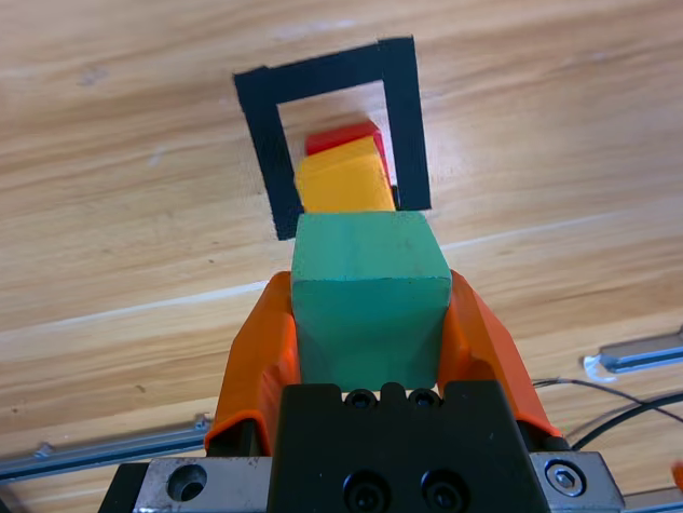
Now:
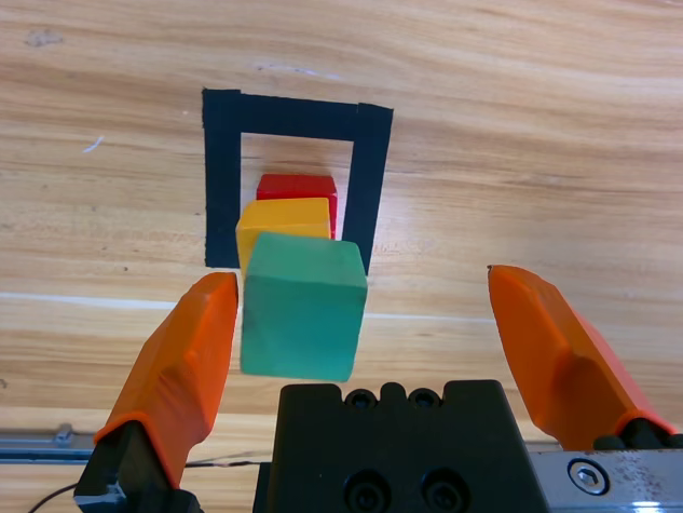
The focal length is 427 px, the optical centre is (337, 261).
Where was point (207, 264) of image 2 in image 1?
[279, 237]
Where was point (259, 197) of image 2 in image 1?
[309, 160]
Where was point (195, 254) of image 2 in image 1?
[267, 231]
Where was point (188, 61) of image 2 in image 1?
[213, 53]
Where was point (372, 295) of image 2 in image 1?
[442, 226]
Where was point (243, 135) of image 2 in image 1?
[279, 106]
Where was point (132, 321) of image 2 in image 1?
[229, 308]
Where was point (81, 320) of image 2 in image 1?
[186, 318]
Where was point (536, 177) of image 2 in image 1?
[579, 58]
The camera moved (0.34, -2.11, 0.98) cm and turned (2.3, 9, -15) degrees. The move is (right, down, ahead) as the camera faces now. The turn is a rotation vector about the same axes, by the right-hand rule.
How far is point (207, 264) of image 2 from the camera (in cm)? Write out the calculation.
Same point in image 1: (279, 237)
Lens distortion: small
With the camera's turn undone = (279, 237) rotated by (-2.3, -9, 15) degrees = (216, 230)
Disparity in y = 230 - 264 = -34 px
Pixels from centre = 230 - 261 = -31 px
Depth = (focal length × move down - pixels from centre × move ahead) / disparity = (427 × (-2.11) - (-31) × 0.98) / (-34) = (-900.97 - (-30.38)) / (-34) = -870.59 / (-34) = 25.6 cm
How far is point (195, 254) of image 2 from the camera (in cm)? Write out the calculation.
Same point in image 1: (267, 231)
Lens distortion: small
With the camera's turn undone = (267, 231) rotated by (-2.3, -9, 15) degrees = (205, 221)
Disparity in y = 221 - 254 = -33 px
Pixels from centre = 221 - 261 = -40 px
Depth = (focal length × move down - pixels from centre × move ahead) / disparity = (427 × (-2.11) - (-40) × 0.98) / (-33) = (-900.97 - (-39.2)) / (-33) = -861.77 / (-33) = 26.1 cm
